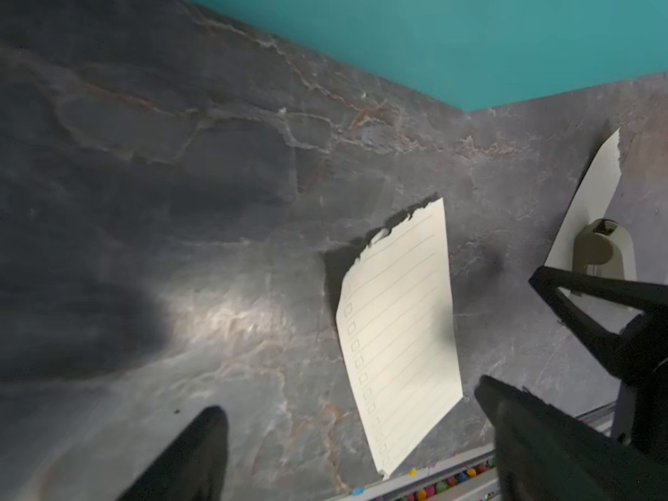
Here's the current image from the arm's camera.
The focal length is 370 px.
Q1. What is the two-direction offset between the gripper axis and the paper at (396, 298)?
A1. 0.8 inches to the right / 0.9 inches down.

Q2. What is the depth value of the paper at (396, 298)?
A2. Approx. 6.9 inches.

